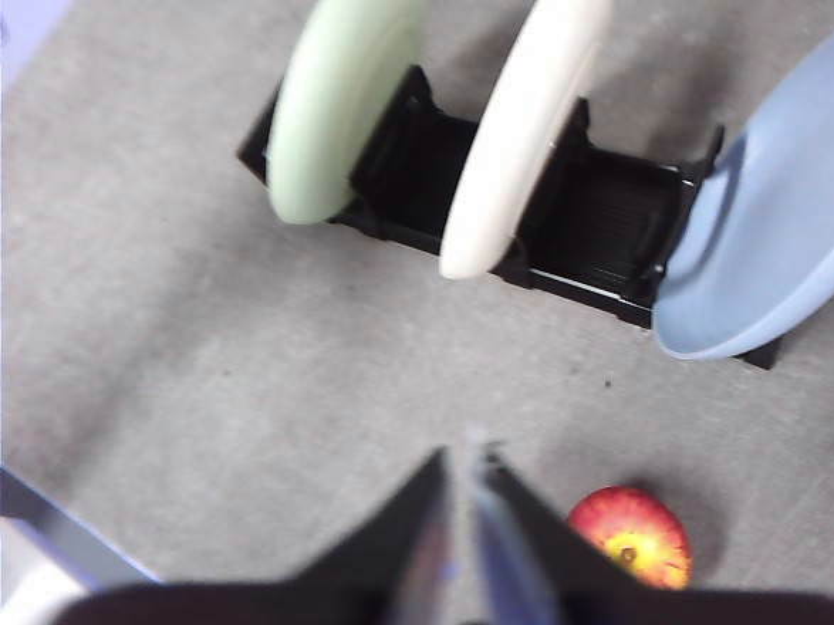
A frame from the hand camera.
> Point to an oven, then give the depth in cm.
Not found
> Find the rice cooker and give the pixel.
Rice cooker not visible
